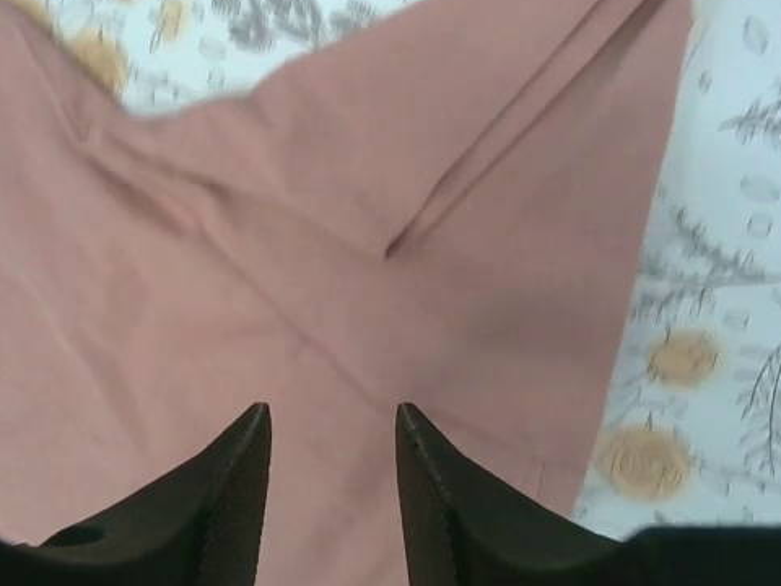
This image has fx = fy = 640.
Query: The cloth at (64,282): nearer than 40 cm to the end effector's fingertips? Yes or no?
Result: yes
